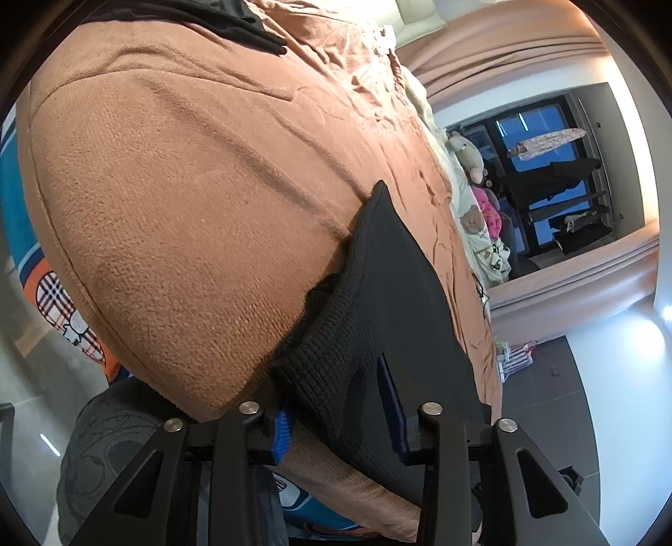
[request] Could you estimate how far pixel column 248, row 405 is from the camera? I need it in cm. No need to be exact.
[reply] 8cm from the camera.
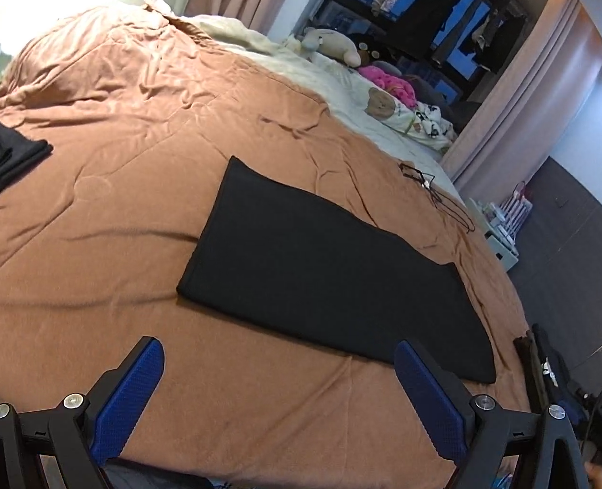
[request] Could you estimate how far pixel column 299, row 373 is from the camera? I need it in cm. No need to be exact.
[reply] 28cm from the camera.
